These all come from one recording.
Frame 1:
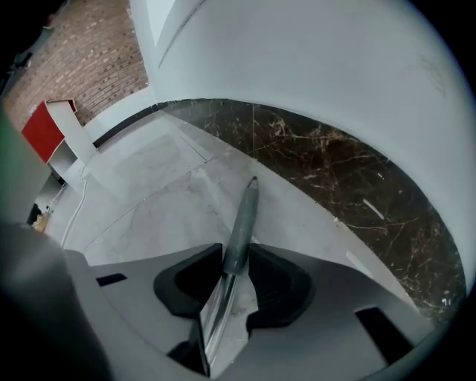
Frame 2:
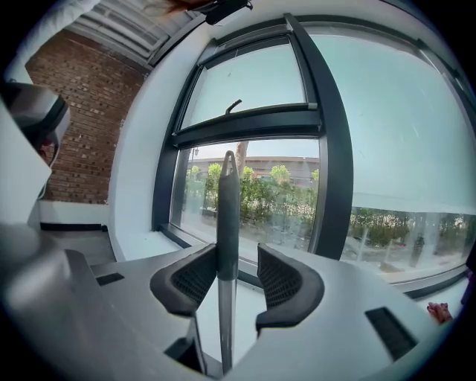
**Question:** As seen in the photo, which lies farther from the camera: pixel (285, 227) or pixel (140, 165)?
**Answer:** pixel (140, 165)

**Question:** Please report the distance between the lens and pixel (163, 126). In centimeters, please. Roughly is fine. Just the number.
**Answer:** 68

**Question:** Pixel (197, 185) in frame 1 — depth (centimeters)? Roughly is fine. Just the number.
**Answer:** 17

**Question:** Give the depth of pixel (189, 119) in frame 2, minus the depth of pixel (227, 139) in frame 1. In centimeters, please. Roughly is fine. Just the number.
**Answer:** 50

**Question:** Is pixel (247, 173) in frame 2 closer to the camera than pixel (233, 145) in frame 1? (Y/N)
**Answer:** N.

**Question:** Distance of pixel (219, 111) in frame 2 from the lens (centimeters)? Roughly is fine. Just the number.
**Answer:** 57

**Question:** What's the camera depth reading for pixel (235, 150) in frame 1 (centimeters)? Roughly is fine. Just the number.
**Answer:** 22

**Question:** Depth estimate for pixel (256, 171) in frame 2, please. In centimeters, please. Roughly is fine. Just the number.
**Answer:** 50

